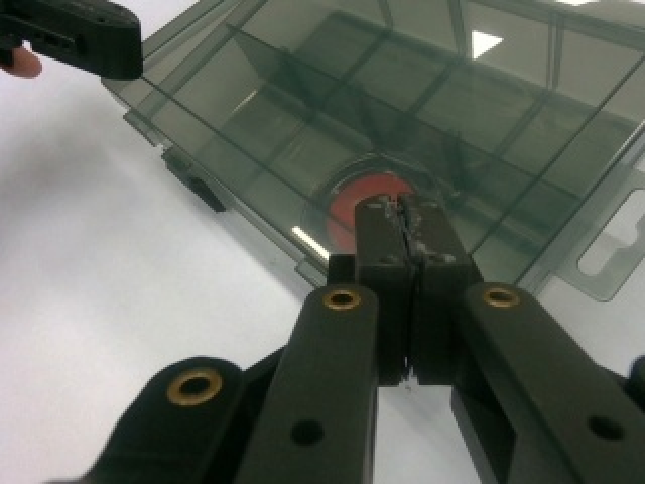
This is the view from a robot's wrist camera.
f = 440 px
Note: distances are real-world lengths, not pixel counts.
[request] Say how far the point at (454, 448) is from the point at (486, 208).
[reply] 9.0 cm
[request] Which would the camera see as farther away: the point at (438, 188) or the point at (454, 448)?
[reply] the point at (438, 188)
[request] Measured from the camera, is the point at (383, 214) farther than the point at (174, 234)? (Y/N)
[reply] N
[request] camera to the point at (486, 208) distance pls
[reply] 17.2 cm
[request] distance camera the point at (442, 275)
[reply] 8.0 cm
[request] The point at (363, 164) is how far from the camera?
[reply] 20.4 cm
